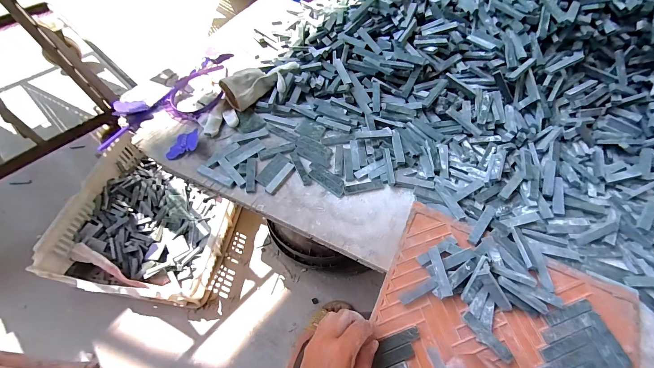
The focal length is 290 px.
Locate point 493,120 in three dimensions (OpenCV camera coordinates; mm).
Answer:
(285, -108, 493)

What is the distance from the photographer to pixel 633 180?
457mm

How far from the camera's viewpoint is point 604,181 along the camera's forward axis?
0.45 meters

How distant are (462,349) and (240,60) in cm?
61.4

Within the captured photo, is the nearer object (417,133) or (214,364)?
(417,133)

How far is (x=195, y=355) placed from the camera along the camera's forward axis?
0.71m

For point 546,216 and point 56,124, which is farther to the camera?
point 56,124

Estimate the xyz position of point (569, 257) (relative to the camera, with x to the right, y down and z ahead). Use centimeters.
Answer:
(32.9, 10.0, 39.1)

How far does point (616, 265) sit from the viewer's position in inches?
15.67

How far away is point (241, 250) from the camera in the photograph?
85.6 cm

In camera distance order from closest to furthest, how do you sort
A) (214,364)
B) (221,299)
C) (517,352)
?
1. (517,352)
2. (214,364)
3. (221,299)

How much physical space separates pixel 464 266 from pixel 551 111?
0.32m

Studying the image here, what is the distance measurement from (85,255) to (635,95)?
115.1 centimetres

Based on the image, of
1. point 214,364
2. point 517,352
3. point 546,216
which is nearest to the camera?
point 517,352

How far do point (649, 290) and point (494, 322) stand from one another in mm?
217

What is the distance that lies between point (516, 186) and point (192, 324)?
2.580 ft

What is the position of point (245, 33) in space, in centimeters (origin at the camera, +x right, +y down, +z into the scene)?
(-18.4, -34.1, 65.3)

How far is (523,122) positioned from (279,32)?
511 millimetres

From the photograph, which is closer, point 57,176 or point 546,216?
point 546,216

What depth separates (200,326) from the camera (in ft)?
2.44

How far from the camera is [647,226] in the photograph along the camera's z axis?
1.339ft

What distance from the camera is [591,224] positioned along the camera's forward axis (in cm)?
41.6

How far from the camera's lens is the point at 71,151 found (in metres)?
0.89
